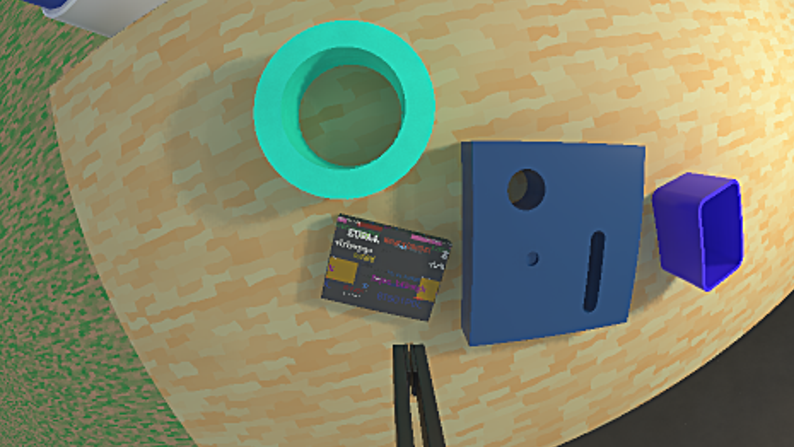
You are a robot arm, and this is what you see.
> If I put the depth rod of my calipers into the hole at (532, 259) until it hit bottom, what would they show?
~4 millimetres
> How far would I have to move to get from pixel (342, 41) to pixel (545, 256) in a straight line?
~199 millimetres
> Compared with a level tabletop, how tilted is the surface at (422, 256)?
~0 degrees
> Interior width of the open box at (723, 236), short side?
~59 millimetres
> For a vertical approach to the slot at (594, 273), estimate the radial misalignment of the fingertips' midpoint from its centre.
~151 millimetres
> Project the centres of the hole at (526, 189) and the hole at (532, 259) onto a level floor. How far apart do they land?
~50 millimetres
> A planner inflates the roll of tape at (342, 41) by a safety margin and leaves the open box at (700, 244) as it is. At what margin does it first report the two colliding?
~219 millimetres
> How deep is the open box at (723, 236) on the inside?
~58 millimetres
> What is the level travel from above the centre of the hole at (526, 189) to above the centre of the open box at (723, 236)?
~193 millimetres
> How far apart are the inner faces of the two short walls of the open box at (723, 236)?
~81 millimetres
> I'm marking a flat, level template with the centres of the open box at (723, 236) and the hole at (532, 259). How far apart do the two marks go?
~183 millimetres
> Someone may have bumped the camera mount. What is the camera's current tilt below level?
~78 degrees
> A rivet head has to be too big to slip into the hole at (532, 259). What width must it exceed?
~11 millimetres
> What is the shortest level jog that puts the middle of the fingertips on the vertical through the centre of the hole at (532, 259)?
~96 millimetres
